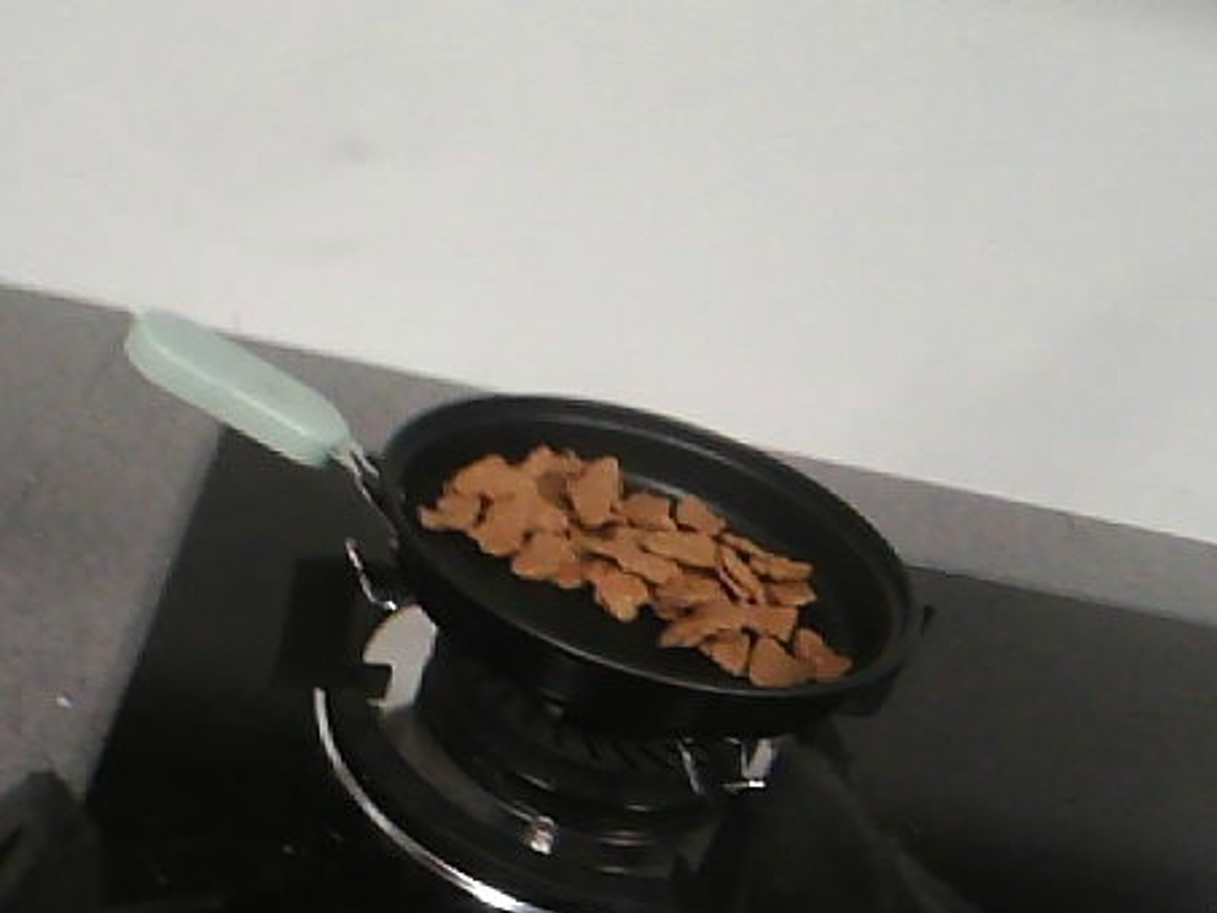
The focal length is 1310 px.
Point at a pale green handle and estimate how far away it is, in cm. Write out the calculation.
Pixel: (173, 350)
Opposite edges: (133, 328), (353, 452)
Span in pixels = √((353 − 133)² + (452 − 328)²) = 253 px
True span ≈ 6.7 cm
Depth = focal length × true span / span in pixels = 1310 × 6.7 / 253 = 34.7 cm
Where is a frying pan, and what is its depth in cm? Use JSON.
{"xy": [597, 664], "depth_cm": 32.5}
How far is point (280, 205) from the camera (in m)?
0.618
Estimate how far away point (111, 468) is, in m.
0.522
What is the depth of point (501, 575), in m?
0.393
